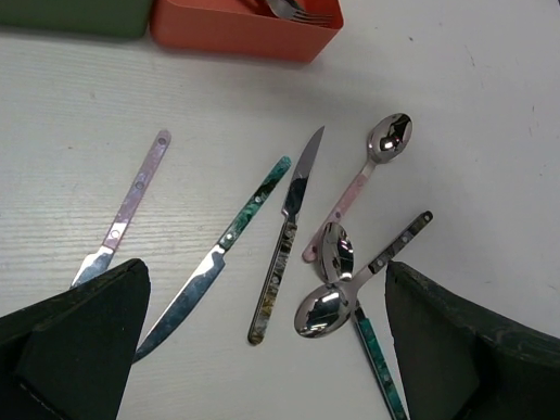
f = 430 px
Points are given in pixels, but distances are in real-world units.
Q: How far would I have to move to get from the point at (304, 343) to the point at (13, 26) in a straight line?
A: 14.4 inches
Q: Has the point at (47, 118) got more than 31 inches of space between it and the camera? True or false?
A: false
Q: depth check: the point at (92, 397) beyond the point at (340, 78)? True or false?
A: false
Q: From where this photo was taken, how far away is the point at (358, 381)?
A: 15.5 inches
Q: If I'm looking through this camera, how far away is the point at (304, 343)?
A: 15.0 inches
